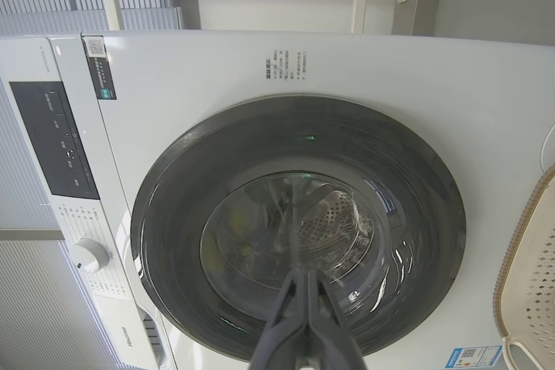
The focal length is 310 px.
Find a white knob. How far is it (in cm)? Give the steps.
Pixel: (88, 254)
Opposite edges: (77, 242), (99, 269)
Size in the image = sqrt((99 - 77)^2 + (269 - 242)^2) = 35 px
True size ≈ 4.9 cm
Depth = focal length * true size / size in the image = 310 * 4.9 / 35 = 43.4 cm
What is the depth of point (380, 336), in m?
0.530
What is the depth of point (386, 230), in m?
0.458
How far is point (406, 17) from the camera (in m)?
0.958
